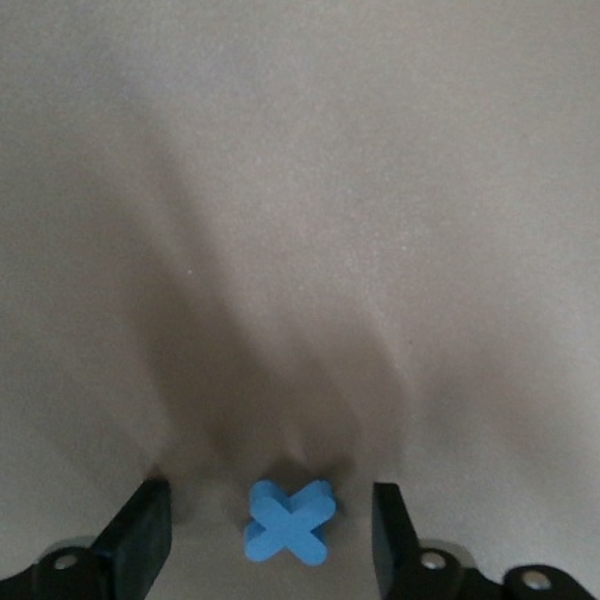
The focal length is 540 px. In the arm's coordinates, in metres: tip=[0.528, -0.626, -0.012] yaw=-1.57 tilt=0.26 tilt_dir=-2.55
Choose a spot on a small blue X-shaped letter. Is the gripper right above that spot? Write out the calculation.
Small blue X-shaped letter: pixel (290, 522)
Spot straight below the gripper: (269, 528)
Error right in the image ≈ 0.005 m
Error up in the image ≈ 0.010 m
Image right, in the arm's axes = (cos(yaw), sin(yaw)) = (cos(-1.57), sin(-1.57)) = (0.001, -1.000)
Image up, in the arm's axes = (-sin(yaw), cos(yaw)) = (1.000, 0.001)
Move = error right * image right + error up * image up = 0.005 * (0.001, -1.000) + 0.010 * (1.000, 0.001) = (0.010, -0.005) m
Goal = tip + move = (0.528, -0.626) + (0.010, -0.005) = (0.538, -0.631) m
Distance to move = sqrt(0.010^2 + (-0.005)^2) = 0.011 m
Lined up (within 0.02 m)? 0.011 < 0.02, so yes
